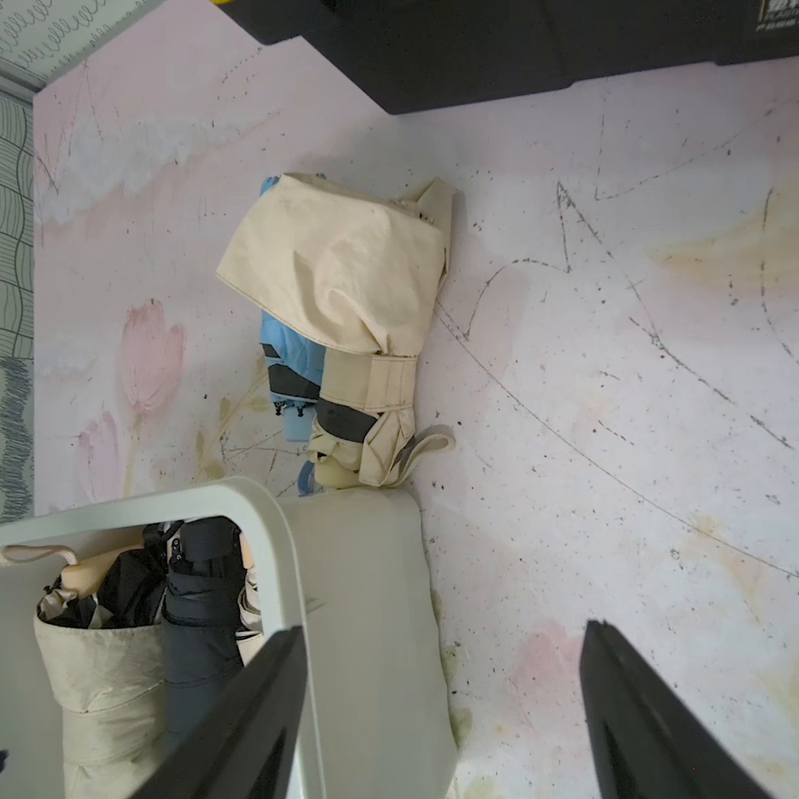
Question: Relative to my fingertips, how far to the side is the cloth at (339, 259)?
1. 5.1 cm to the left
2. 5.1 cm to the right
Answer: 1.

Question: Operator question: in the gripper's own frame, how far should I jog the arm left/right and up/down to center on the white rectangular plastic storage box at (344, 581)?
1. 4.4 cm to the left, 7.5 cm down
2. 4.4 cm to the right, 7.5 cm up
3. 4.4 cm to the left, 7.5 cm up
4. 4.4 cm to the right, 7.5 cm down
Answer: 1.

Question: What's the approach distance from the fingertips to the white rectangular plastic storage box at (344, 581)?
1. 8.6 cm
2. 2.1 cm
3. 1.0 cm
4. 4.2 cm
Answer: 1.

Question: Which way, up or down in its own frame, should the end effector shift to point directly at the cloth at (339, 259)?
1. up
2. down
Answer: 1.

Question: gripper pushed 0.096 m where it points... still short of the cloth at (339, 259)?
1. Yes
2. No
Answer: 1.

